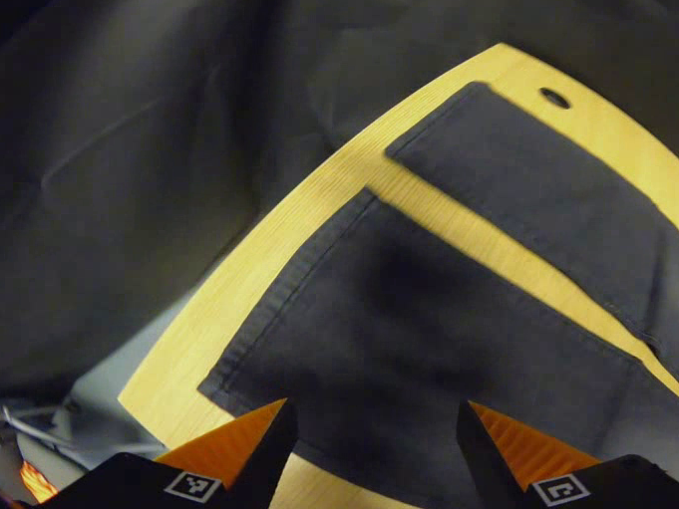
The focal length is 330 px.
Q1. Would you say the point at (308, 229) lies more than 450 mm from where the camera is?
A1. no

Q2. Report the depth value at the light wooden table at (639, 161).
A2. 277 mm

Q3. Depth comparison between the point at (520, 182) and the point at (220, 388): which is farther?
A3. the point at (520, 182)

